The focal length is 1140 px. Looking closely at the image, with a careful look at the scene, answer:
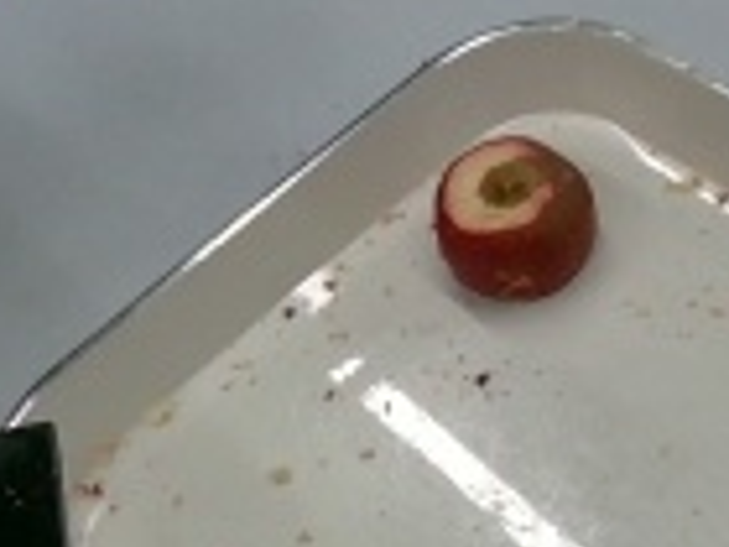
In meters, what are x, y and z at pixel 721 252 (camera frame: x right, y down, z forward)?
(0.065, -0.004, 0.201)

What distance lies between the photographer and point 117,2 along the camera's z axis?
1.007 feet

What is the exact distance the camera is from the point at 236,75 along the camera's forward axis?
275 millimetres

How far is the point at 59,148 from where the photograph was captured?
0.28 m

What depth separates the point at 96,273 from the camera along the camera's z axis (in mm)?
249

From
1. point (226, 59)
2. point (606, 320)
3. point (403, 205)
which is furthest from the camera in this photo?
point (226, 59)

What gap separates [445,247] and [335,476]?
4.5 cm

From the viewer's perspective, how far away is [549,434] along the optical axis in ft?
0.62

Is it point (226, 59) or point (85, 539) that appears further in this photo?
point (226, 59)

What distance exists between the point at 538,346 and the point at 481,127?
0.06 meters

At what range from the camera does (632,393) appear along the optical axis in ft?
0.62

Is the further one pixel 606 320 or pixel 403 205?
pixel 403 205

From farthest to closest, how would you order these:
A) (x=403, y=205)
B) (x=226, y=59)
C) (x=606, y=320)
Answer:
(x=226, y=59)
(x=403, y=205)
(x=606, y=320)

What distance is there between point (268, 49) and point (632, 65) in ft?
0.31

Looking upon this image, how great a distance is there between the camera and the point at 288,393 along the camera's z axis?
0.689 feet

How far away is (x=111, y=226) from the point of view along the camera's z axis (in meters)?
0.26

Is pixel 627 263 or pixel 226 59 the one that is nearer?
pixel 627 263

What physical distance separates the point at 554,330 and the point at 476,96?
0.186 feet

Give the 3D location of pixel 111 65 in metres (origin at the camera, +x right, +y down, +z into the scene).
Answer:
(-0.061, -0.050, 0.291)

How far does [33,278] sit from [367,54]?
89mm

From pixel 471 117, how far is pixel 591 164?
2.7 cm

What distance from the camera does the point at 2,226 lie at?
267mm

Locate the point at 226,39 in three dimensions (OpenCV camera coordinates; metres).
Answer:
(-0.032, -0.056, 0.285)
